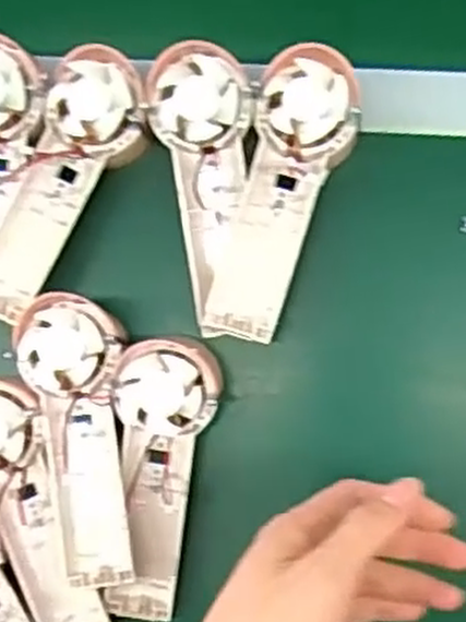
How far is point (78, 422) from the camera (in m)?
0.508
